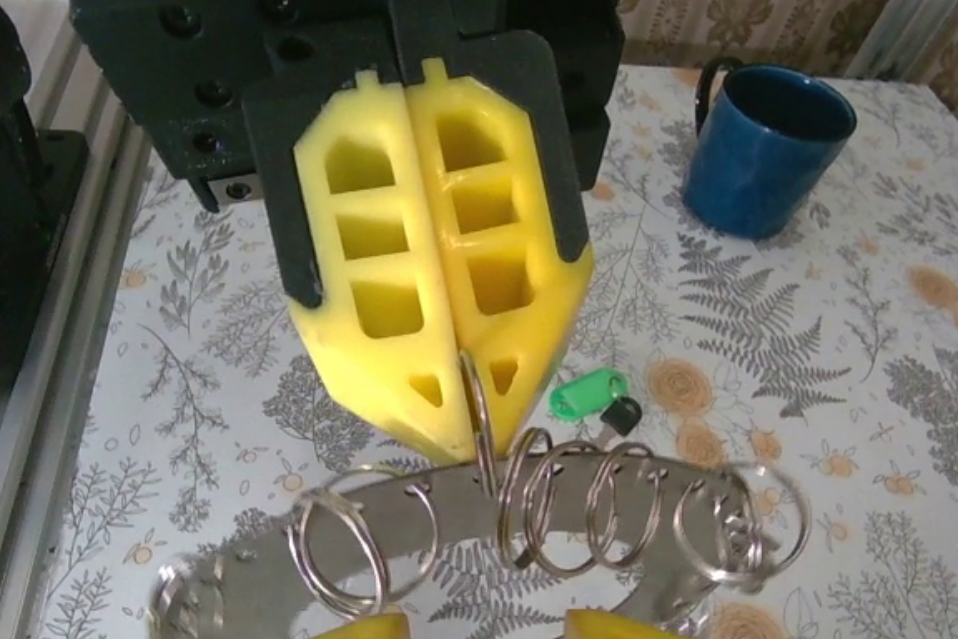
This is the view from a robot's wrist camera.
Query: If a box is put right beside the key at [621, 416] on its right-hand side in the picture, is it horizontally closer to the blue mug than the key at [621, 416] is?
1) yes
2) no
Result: 1) yes
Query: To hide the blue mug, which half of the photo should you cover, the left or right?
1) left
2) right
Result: 2) right
